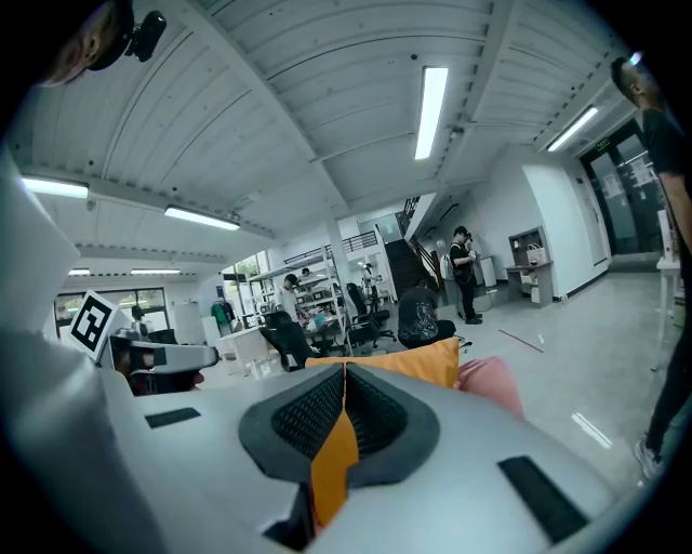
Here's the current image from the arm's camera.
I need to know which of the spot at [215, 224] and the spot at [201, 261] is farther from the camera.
The spot at [201, 261].
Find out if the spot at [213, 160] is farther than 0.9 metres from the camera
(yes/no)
Yes.
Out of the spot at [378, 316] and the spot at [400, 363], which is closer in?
The spot at [400, 363].
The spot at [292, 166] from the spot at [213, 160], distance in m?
Roughly 0.97 metres.
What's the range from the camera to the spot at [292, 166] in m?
Roughly 1.83 metres.
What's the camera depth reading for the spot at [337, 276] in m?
Roughly 3.28 metres.
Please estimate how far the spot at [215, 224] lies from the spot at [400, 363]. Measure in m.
Roughly 2.78 metres.
